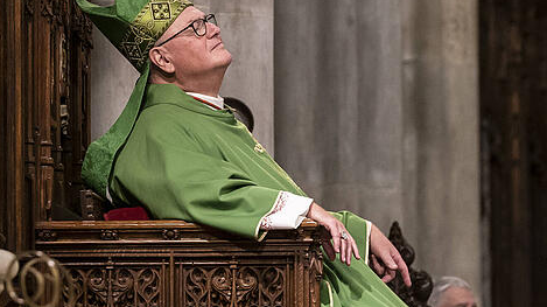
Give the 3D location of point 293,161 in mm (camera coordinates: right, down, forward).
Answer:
(94, 39, 17016)

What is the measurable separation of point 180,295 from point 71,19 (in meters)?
2.78

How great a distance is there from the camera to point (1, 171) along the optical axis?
10.2 m

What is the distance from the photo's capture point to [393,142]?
683 inches

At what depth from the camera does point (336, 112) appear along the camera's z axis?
56.4 ft

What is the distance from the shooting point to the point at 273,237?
9.93 m

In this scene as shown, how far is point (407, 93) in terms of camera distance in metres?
18.7

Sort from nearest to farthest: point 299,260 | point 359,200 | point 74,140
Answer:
1. point 299,260
2. point 74,140
3. point 359,200

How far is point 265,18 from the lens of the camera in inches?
622

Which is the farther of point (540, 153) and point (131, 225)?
point (540, 153)

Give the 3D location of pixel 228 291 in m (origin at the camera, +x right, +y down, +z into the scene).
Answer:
(-0.13, 0.38, 10.00)

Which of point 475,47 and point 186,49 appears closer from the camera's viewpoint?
point 186,49

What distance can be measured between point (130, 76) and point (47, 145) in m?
2.98

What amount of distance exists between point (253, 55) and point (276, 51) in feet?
5.19

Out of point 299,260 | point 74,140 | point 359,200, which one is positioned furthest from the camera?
point 359,200

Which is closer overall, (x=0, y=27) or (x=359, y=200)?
(x=0, y=27)

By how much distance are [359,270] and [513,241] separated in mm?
9592

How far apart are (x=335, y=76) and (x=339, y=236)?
728 cm

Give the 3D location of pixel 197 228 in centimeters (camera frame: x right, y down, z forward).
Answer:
(-21, 21, 1005)

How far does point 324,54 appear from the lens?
17261 millimetres

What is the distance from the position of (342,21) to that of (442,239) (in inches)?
66.8

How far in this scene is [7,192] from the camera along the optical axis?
10217mm

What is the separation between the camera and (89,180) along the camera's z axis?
10919mm
